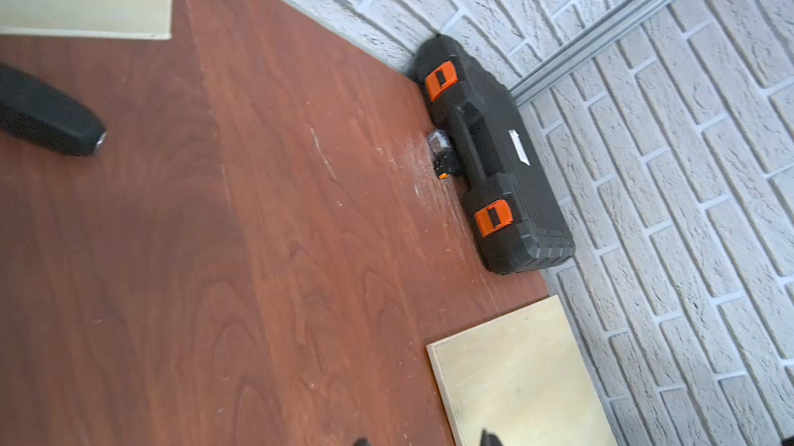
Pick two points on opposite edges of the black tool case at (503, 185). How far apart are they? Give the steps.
Real span ≈ 37.1 cm
Edge pixels: (447, 36), (535, 269)
Apparent span = √((535 − 447)² + (269 − 36)²) = 249 px
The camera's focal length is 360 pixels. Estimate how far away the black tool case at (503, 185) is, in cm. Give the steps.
Distance from the camera = focal length × real span / apparent span = 360 × 37.1 / 249 = 53.6 cm
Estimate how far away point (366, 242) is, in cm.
34.9
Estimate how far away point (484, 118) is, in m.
0.561
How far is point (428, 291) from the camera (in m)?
0.393
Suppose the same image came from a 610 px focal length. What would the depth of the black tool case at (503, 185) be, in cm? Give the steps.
Distance from the camera = focal length × real span / apparent span = 610 × 37.1 / 249 = 90.9 cm
